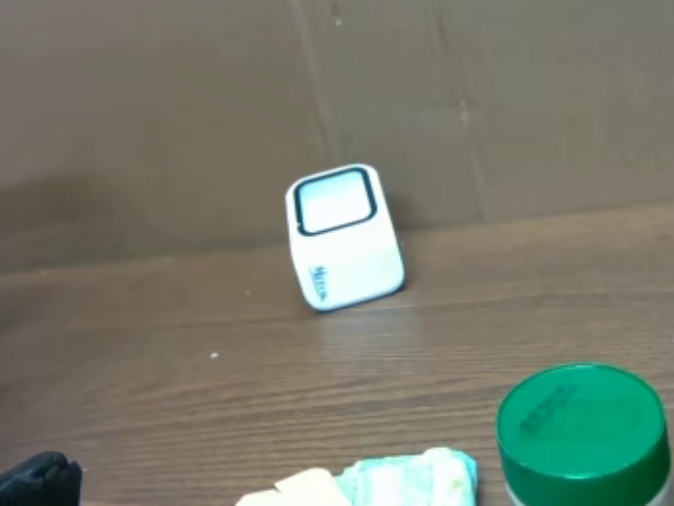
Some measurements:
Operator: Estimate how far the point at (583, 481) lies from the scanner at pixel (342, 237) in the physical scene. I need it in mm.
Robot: 353 mm
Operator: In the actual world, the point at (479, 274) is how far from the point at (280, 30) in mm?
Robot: 309 mm
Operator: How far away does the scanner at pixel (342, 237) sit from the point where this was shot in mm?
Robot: 541 mm
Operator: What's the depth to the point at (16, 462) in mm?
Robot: 491 mm
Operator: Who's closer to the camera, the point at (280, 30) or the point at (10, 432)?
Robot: the point at (10, 432)
